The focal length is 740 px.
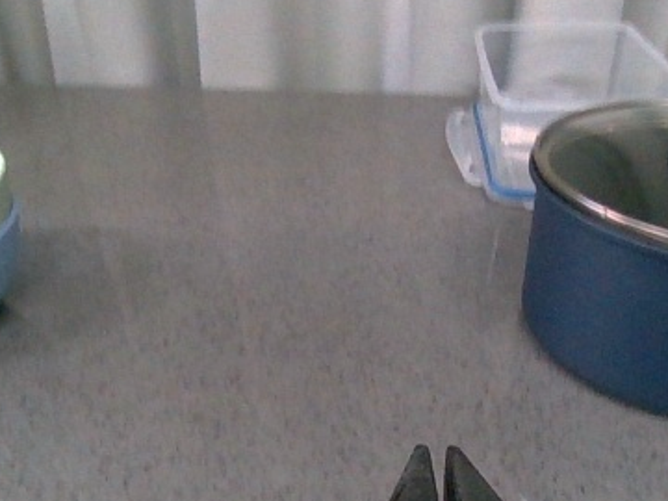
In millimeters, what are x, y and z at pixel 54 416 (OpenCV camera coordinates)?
(-122, 73, 321)

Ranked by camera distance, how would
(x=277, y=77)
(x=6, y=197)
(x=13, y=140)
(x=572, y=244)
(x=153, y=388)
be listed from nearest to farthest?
(x=572, y=244) → (x=153, y=388) → (x=6, y=197) → (x=13, y=140) → (x=277, y=77)

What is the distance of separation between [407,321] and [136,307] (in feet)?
0.472

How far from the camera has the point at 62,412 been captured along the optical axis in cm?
32.3

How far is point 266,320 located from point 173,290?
0.202ft

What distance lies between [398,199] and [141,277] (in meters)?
0.184

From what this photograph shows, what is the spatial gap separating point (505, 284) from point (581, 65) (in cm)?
34.6

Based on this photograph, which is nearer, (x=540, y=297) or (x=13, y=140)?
(x=540, y=297)

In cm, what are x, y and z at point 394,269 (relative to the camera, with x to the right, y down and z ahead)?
(3.5, 1.2, 42.7)

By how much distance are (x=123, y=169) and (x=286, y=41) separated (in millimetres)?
241

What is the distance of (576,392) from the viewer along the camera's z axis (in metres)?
0.327

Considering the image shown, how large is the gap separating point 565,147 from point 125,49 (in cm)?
51.8

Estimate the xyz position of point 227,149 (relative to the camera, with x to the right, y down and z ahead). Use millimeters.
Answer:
(-84, -80, 598)

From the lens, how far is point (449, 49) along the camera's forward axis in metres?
0.699

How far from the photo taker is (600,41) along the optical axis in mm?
661

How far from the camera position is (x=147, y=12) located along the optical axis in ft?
2.372

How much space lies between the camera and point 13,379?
0.344 meters

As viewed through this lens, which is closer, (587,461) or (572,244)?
(587,461)

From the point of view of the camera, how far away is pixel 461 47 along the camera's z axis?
2.285ft

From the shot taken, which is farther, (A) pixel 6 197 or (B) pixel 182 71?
(B) pixel 182 71

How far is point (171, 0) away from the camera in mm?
734

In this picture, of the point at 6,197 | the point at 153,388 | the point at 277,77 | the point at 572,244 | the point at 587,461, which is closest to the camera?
the point at 587,461

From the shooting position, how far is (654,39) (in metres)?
0.701
